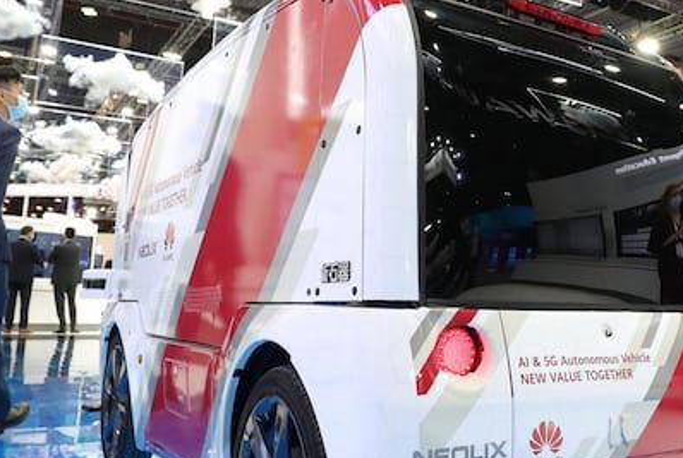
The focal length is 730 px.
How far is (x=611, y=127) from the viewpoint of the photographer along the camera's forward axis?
176cm

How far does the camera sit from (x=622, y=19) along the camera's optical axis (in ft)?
37.3

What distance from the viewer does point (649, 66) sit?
194 centimetres

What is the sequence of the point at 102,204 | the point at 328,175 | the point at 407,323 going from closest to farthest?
1. the point at 407,323
2. the point at 328,175
3. the point at 102,204

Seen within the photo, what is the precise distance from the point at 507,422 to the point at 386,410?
0.27m

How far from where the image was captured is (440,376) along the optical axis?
1.41 m

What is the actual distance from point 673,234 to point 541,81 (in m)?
0.53

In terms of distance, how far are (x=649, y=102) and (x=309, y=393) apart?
45.1 inches

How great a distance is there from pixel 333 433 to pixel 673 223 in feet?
3.32

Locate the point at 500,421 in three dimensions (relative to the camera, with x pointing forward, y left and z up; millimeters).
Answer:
(1449, -320, -384)

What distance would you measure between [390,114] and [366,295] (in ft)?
1.24

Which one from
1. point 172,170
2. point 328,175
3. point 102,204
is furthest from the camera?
point 102,204

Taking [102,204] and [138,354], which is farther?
[102,204]

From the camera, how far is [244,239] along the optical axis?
6.80 ft

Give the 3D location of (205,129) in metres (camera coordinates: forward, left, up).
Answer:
(2.52, 0.46, 0.34)

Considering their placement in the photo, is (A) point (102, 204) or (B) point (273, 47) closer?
(B) point (273, 47)

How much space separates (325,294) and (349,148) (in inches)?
12.8

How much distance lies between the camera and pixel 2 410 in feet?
12.1

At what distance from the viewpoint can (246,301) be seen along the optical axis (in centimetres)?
200

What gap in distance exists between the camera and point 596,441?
1556 mm

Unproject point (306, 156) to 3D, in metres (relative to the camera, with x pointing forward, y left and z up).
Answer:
(1.78, 0.08, 0.18)

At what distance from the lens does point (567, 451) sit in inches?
60.0
